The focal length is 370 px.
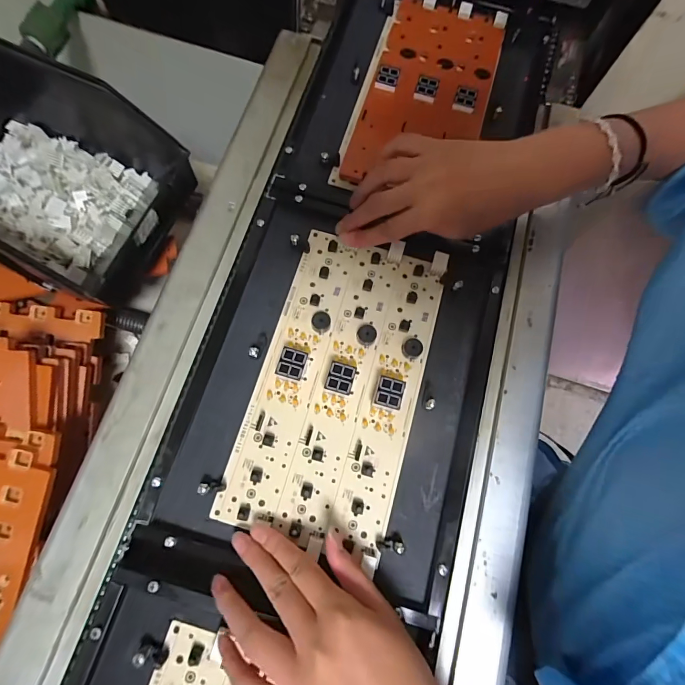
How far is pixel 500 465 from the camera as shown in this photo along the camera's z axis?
29.2 cm

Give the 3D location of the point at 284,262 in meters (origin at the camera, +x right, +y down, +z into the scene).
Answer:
(-0.053, -0.074, 0.344)

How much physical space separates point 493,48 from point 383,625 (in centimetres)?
54.2

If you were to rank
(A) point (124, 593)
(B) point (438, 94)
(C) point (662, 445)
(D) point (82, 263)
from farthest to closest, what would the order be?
(B) point (438, 94)
(D) point (82, 263)
(A) point (124, 593)
(C) point (662, 445)

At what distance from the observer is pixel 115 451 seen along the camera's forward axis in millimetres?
277

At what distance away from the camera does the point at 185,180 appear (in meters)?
0.331

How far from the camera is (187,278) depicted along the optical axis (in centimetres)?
31.8

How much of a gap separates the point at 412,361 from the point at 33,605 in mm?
320

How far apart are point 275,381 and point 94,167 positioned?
278mm

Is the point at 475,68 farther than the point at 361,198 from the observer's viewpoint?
Yes

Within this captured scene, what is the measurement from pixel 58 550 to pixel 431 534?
0.268 meters

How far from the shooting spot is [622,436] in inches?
10.41

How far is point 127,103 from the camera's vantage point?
288 mm

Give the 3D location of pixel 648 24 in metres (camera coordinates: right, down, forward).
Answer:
(0.275, -0.285, 0.335)

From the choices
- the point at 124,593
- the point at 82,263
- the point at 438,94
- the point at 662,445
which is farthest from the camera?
the point at 438,94

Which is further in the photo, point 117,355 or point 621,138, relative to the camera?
point 117,355

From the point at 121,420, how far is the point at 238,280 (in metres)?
0.150

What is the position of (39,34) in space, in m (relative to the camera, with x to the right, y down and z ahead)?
(-0.370, -0.376, 0.456)

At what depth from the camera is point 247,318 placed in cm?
33.5

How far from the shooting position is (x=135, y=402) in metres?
0.287

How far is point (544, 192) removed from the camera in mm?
279

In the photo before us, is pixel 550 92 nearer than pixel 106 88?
No

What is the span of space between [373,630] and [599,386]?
1.196m
